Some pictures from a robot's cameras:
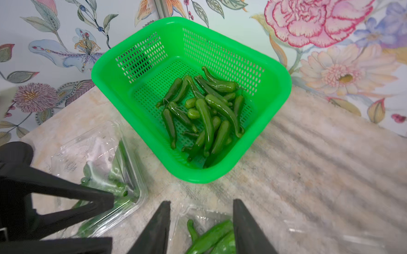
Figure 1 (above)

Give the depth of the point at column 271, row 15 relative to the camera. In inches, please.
12.4 inches.
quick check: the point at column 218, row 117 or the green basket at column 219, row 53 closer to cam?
The point at column 218, row 117.
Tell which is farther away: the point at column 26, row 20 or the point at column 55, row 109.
The point at column 55, row 109.
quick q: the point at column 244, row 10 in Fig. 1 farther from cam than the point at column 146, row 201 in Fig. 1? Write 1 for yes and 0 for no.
1
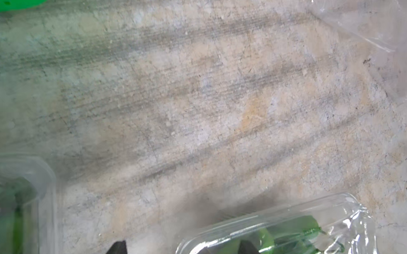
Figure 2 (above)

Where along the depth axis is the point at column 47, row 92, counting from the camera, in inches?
5.7 inches.
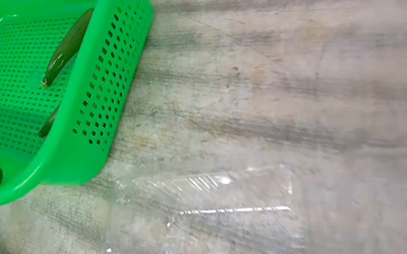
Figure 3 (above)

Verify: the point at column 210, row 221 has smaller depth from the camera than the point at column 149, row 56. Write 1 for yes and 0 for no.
1
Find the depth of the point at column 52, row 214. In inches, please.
12.4 inches.
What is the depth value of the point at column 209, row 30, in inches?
12.6 inches.
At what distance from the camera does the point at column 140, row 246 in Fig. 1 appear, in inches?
2.5 inches.
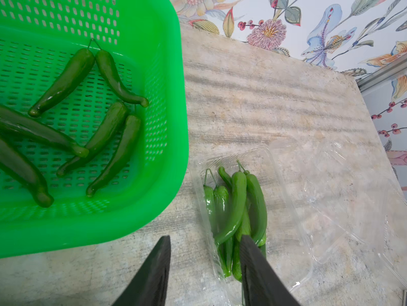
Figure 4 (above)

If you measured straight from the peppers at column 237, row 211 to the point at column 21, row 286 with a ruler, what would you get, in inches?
8.5 inches.
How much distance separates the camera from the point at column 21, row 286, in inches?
6.4 inches.
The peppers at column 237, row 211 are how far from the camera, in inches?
8.1 inches.
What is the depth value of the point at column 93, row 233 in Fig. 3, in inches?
11.4 inches.
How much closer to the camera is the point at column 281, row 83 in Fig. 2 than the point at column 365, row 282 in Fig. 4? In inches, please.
2.8 inches.
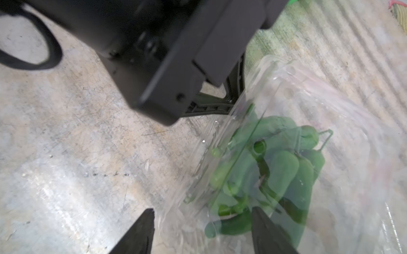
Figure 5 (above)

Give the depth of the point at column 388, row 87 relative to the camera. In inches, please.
11.1 inches.
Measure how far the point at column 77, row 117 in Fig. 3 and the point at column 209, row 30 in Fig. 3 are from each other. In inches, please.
5.8 inches.
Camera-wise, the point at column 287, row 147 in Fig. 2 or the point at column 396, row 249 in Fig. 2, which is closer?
The point at column 287, row 147 in Fig. 2.
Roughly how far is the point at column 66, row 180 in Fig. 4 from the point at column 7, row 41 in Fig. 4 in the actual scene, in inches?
6.9 inches.
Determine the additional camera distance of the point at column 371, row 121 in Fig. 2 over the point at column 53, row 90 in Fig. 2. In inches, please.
6.9 inches.
